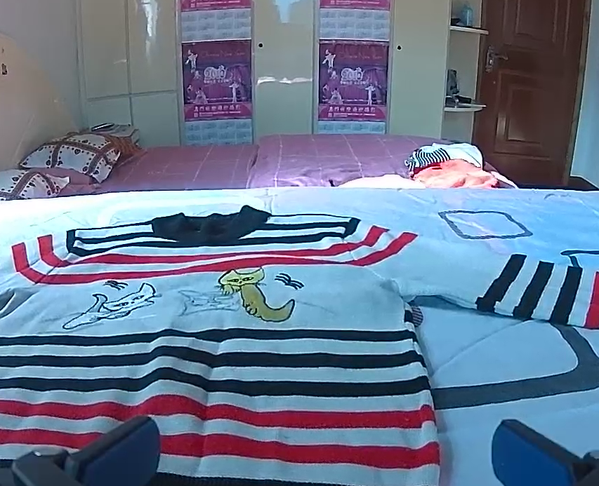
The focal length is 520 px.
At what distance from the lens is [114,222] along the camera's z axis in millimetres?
737

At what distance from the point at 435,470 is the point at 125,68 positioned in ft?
9.78

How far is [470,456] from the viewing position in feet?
1.06

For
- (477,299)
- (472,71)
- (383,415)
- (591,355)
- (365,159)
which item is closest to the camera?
(383,415)

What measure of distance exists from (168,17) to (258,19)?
0.51 meters

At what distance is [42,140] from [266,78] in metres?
1.29

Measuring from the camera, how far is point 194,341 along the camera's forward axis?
1.472 ft

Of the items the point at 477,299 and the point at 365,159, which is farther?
the point at 365,159

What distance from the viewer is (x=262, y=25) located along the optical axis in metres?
2.79

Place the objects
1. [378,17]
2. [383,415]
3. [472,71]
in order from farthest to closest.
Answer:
1. [472,71]
2. [378,17]
3. [383,415]

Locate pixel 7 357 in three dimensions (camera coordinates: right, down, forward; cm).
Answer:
(-27.4, 9.8, 42.6)

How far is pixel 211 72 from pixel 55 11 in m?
0.97

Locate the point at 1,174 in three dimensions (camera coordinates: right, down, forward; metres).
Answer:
(-0.992, -0.250, 1.539)

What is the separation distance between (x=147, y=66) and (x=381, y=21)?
1.36m

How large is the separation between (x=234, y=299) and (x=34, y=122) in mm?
2123

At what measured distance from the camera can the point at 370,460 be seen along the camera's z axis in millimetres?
320

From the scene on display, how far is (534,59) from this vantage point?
337.4 cm

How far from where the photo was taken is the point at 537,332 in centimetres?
46.6

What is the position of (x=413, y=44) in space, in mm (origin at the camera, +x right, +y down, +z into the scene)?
(644, -1178, 2871)

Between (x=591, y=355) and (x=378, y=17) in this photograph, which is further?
(x=378, y=17)

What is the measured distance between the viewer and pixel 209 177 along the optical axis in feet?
6.56

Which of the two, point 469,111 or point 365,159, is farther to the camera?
point 469,111

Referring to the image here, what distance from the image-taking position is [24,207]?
826mm
